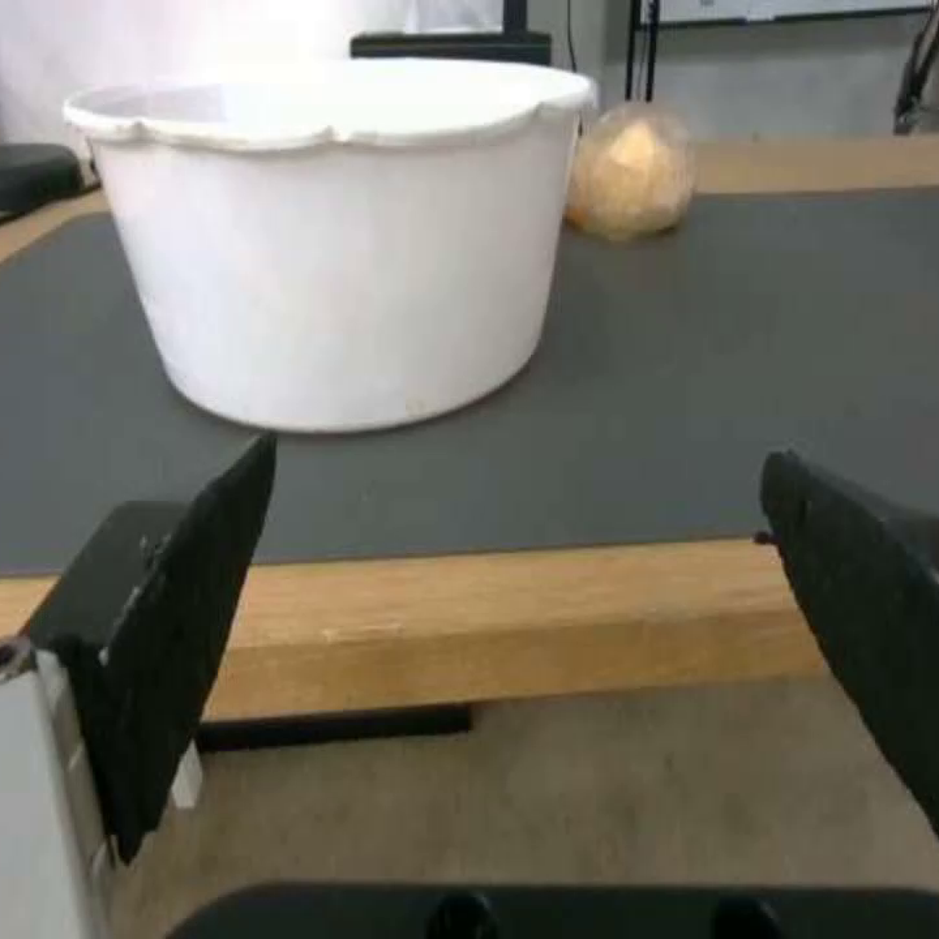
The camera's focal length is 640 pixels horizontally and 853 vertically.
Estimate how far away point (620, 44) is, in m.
2.70
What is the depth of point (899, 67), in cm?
282.9
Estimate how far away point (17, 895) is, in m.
0.06
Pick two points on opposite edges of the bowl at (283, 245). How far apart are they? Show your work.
Real span ≈ 18.4 cm
Edges: (121, 245), (557, 245)
Apparent span = 557 − 121 = 436 px
